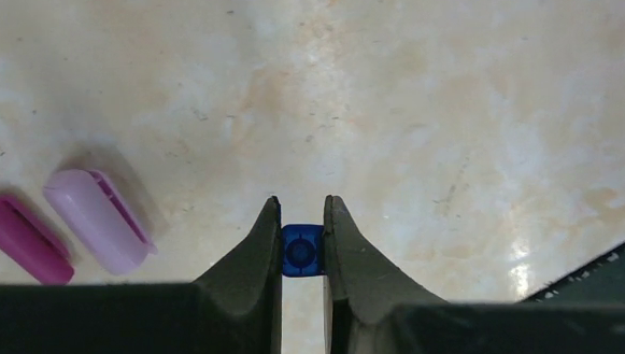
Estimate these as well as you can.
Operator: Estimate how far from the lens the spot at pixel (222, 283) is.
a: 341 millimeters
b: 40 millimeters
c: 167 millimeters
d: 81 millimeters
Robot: d
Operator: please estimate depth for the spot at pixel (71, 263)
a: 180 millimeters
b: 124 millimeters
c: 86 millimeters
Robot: a
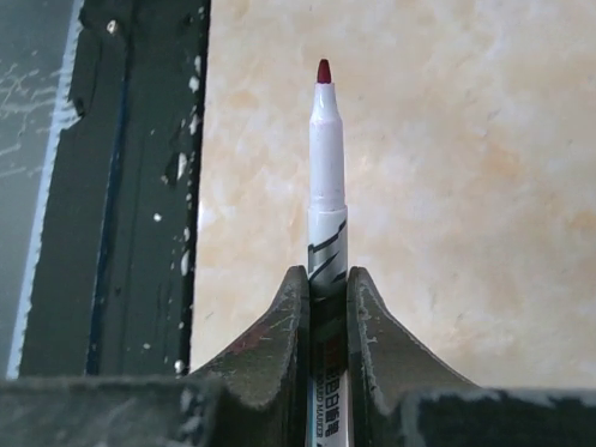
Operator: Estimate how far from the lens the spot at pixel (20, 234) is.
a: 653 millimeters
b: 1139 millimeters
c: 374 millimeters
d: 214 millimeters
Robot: c
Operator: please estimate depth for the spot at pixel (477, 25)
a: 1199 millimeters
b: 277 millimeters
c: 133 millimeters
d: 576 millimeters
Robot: b
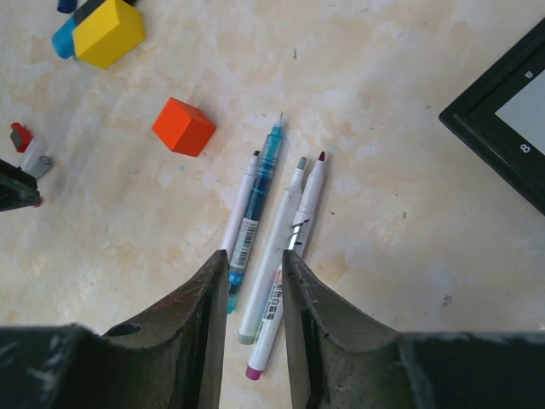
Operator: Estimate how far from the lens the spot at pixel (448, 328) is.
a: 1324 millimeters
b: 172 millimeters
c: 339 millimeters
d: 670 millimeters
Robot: b
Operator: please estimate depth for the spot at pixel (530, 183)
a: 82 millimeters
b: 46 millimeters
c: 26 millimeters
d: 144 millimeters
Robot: d
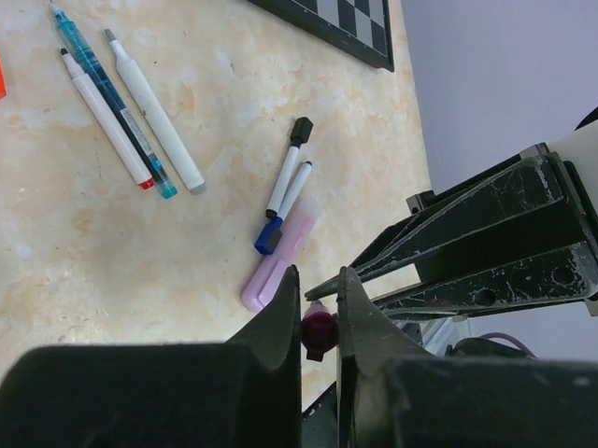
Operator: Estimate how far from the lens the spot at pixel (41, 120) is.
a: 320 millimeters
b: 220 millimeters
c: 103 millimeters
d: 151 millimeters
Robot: b
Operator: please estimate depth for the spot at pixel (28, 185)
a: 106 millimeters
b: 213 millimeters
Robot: b
